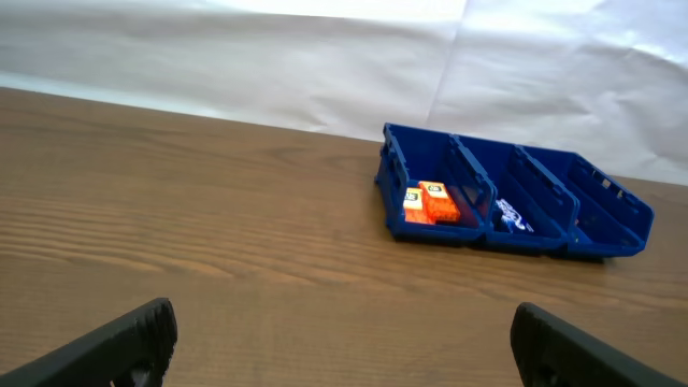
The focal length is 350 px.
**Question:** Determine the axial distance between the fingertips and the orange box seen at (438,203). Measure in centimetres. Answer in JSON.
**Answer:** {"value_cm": 29.4}

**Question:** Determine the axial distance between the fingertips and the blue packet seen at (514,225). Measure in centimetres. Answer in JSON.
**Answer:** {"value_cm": 29.6}

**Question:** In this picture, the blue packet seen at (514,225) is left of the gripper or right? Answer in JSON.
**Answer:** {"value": "right"}

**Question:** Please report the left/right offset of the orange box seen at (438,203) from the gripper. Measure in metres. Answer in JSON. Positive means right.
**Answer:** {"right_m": 0.099}

